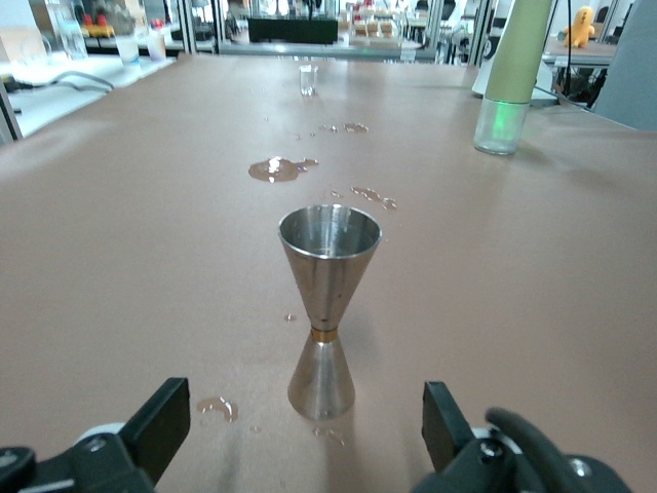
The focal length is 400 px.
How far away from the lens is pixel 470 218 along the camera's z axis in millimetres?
464

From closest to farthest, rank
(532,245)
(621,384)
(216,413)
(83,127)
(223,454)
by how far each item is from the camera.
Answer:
(223,454), (216,413), (621,384), (532,245), (83,127)

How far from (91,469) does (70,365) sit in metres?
0.204

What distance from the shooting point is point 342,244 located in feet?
0.669

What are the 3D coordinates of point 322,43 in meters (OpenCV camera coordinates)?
(-0.048, -1.132, 2.162)

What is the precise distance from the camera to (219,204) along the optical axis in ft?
1.533

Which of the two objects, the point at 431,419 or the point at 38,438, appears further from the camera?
the point at 38,438

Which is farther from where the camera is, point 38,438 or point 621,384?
point 621,384

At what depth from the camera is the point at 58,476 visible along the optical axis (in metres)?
0.100

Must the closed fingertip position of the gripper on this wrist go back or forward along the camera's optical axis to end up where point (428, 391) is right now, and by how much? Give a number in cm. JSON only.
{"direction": "back", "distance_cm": 2.3}

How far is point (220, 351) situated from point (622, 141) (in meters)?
0.855

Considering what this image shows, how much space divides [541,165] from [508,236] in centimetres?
27.1

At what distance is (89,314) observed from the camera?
11.88 inches

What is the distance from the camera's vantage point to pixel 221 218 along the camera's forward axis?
0.440 m

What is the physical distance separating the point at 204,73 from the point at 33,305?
1123mm

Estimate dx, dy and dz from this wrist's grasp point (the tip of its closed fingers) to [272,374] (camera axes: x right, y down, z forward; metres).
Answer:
(-0.029, 0.019, 0.097)

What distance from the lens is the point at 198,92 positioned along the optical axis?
39.33 inches

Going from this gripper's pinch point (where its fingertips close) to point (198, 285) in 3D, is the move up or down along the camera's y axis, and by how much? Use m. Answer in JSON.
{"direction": "up", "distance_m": 0.033}

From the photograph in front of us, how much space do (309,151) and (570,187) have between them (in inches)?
15.29

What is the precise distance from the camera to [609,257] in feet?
1.314

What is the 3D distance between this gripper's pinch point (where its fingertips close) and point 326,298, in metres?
0.047

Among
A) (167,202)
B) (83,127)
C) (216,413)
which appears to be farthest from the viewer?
(83,127)

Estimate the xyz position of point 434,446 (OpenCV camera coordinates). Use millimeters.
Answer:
(35, 66, 133)

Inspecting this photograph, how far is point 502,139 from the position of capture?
25.97 inches

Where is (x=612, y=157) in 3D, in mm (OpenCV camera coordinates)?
(480, -160, 675)

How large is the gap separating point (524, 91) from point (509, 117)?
42 millimetres

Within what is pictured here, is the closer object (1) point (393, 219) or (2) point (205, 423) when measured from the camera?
(2) point (205, 423)
